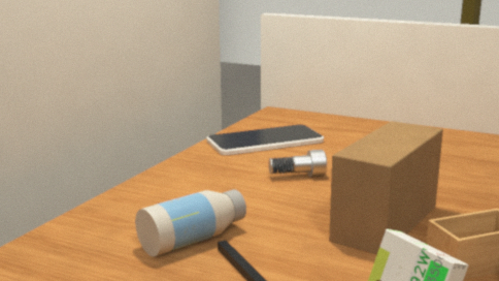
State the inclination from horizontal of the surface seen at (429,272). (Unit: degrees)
68
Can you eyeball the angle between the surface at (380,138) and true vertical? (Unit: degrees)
90
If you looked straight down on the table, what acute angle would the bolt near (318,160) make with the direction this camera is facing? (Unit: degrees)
80
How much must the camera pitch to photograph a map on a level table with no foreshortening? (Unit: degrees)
72
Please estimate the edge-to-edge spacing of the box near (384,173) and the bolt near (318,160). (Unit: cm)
8
